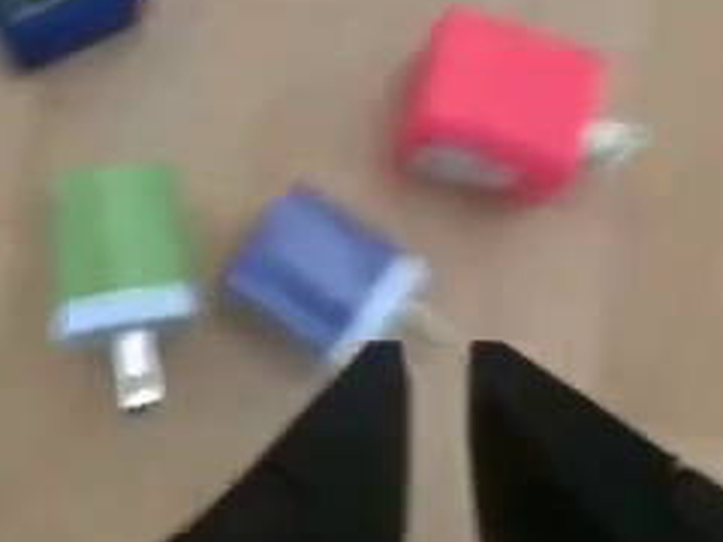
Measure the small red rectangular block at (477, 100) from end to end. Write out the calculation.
Physical span ≈ 4.1 cm
Edges: (414, 83), (585, 131)
Apparent span = √((585 − 414)² + (131 − 83)²) = 178 px
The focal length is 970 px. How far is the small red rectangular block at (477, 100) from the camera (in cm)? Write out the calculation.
Depth = focal length × physical span / apparent span = 970 × 4.1 / 178 = 22.3 cm
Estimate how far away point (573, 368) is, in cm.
24.3
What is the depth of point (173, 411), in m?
0.223
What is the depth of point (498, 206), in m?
0.251
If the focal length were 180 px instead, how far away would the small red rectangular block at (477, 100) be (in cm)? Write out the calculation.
Depth = focal length × physical span / apparent span = 180 × 4.1 / 178 = 4.1 cm
